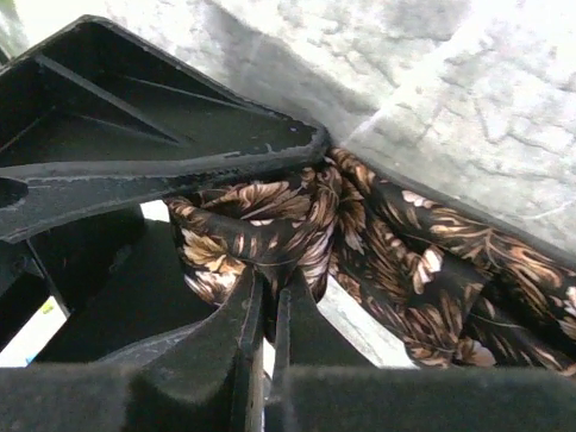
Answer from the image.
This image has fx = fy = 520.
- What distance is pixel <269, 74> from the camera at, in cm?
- Approximately 15.6 cm.
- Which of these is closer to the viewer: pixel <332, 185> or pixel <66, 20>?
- Pretty sure it's pixel <332, 185>.
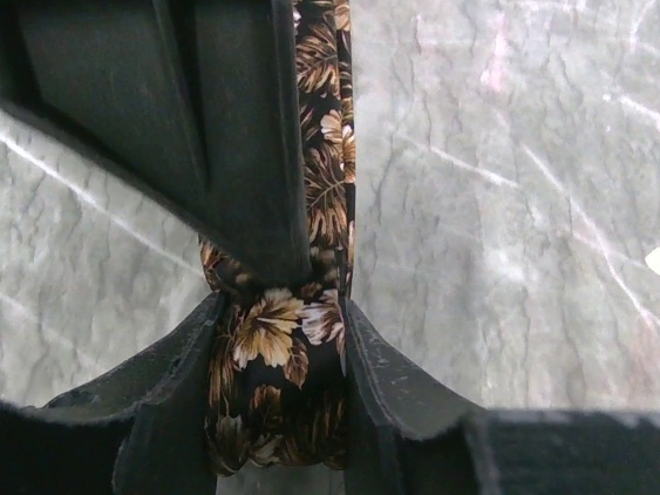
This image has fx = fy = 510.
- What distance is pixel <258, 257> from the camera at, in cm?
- Approximately 11.9 cm.
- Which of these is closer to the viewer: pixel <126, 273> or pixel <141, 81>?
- Pretty sure it's pixel <141, 81>.
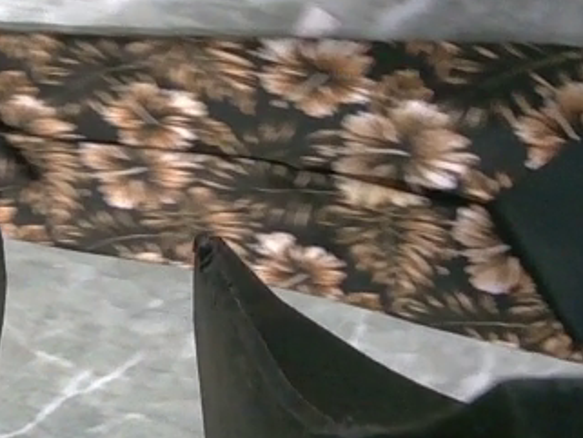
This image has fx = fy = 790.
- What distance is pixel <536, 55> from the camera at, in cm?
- Approximately 17.9 cm.
